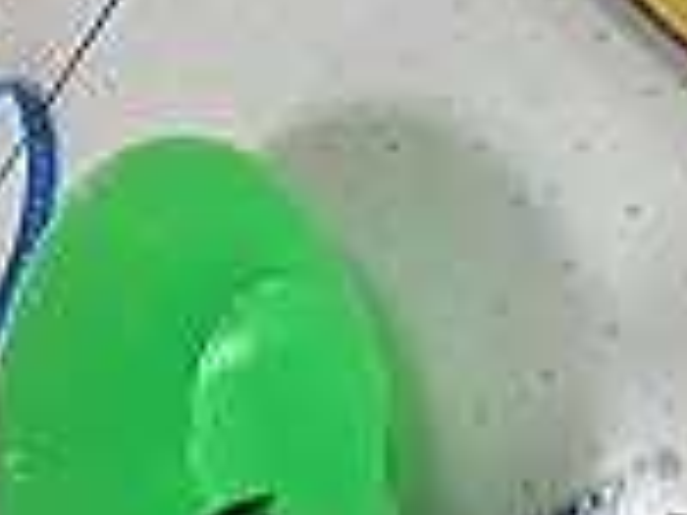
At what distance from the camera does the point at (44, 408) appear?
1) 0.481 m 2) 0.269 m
2

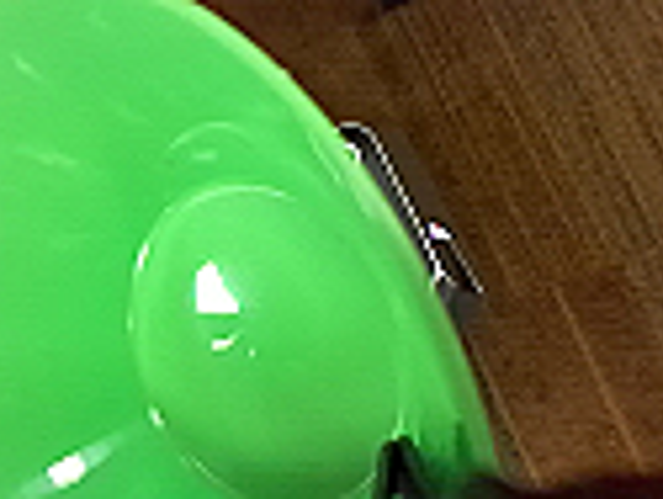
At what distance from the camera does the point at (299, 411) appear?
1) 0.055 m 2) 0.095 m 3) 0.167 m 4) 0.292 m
3

